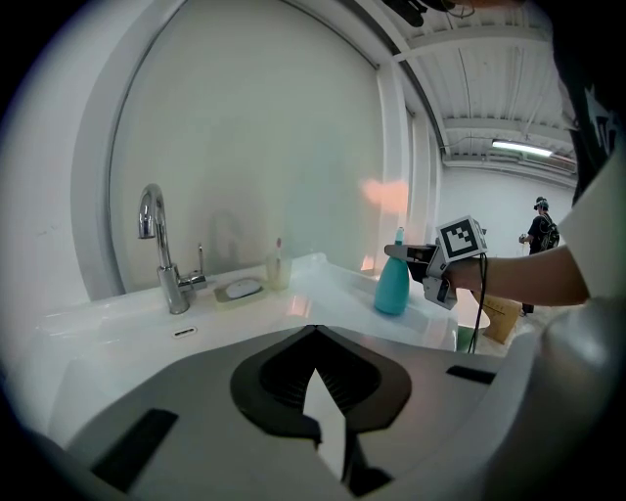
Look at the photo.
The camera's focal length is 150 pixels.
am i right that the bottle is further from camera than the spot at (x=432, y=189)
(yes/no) no
